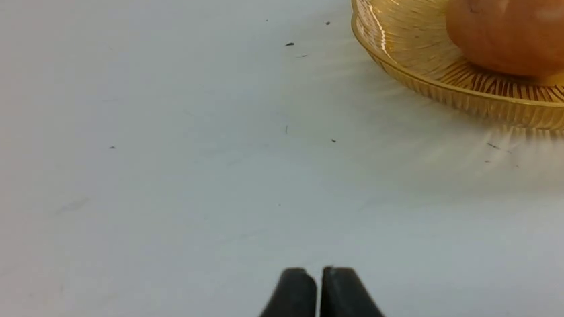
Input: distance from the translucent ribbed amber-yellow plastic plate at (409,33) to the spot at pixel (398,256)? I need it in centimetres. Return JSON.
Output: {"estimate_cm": 18.0}
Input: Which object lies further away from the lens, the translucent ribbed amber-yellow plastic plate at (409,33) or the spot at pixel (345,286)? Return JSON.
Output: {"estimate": "translucent ribbed amber-yellow plastic plate at (409,33)"}
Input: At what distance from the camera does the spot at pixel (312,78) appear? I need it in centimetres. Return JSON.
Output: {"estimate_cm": 40.0}
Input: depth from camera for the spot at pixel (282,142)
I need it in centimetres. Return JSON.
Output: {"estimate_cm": 35.3}
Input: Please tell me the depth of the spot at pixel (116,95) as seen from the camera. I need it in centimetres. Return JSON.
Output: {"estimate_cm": 41.7}
